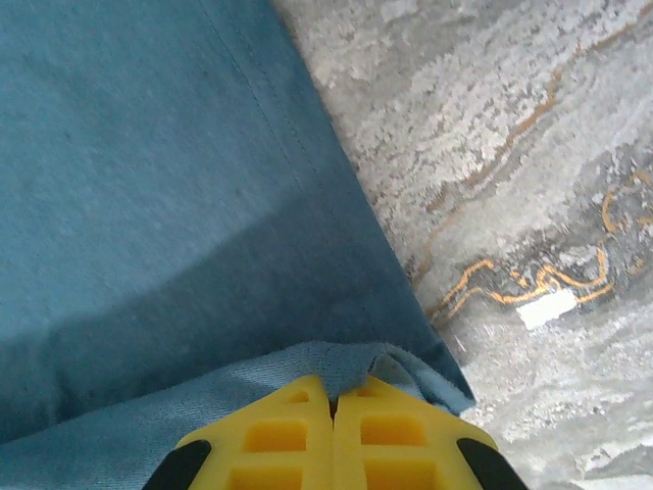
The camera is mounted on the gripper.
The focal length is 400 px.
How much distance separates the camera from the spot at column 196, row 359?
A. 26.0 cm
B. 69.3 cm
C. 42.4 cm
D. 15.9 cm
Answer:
D
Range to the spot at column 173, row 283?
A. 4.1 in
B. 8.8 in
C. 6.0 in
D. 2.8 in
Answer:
C
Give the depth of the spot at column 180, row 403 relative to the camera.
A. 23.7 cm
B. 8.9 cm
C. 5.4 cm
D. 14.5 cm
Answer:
D
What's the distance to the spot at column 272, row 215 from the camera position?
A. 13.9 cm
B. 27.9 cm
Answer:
A
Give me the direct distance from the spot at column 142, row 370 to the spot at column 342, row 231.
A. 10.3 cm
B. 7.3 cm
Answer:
A
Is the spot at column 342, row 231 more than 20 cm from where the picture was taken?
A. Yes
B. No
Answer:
B
